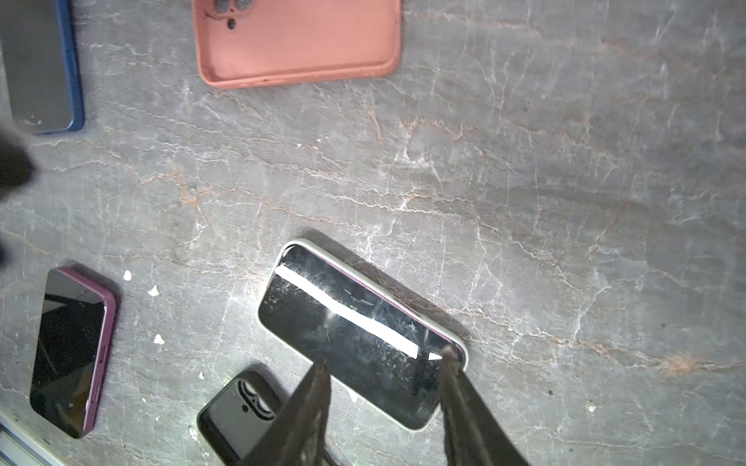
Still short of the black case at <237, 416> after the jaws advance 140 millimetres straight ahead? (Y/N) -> N
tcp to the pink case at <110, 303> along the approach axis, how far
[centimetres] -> That'd be 11.6 centimetres.
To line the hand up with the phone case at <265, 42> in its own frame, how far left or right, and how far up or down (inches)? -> Go 3.3 inches left and 4.4 inches up.
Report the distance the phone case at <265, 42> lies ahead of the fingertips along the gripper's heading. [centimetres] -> That'd be 16.6 centimetres.
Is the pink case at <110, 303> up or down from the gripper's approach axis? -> In the gripper's own frame, pointing straight at the pink case at <110, 303> requires the gripper to move down.
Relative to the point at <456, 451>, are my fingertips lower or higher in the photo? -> In the photo, the fingertips appear higher than the point at <456, 451>.
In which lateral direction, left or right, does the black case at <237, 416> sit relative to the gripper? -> Left, as far as I can tell.
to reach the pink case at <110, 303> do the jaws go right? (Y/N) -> N
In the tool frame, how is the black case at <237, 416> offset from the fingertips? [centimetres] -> Move the gripper 12.1 centimetres left, 14.8 centimetres down and 6.9 centimetres forward.
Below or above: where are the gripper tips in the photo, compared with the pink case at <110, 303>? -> In the photo, the gripper tips are below the pink case at <110, 303>.
